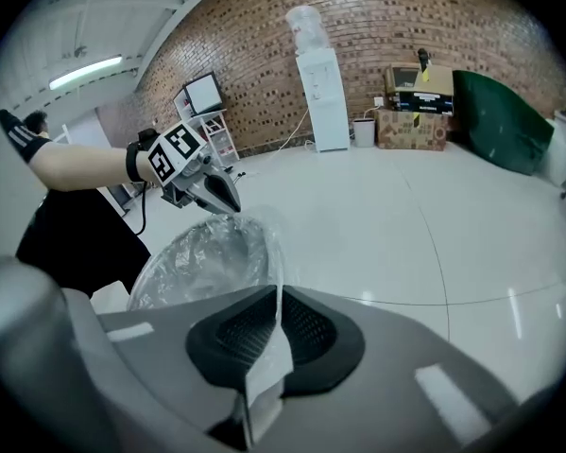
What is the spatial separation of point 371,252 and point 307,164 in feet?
2.929

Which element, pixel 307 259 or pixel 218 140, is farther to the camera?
pixel 218 140

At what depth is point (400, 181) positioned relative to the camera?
2.037 ft

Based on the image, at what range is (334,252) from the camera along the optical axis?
466 mm

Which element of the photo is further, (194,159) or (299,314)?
(194,159)

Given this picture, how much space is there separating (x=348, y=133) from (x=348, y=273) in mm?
1165

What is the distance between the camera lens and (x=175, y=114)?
1.775m

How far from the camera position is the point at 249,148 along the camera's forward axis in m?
1.866

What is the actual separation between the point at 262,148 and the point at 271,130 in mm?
283

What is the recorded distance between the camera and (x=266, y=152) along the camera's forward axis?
1803 mm

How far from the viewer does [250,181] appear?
1.149 meters

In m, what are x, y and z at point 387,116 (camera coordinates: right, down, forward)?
(0.826, -0.834, 0.774)

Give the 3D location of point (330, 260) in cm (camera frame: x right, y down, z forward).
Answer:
(15.4, 11.2, 45.1)

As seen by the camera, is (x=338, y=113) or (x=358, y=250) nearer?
(x=358, y=250)

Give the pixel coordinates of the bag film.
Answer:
(204, 258)

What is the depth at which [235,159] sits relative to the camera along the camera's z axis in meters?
1.915

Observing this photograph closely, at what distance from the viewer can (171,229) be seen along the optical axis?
95.9 cm

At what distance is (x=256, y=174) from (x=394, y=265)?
3.931ft
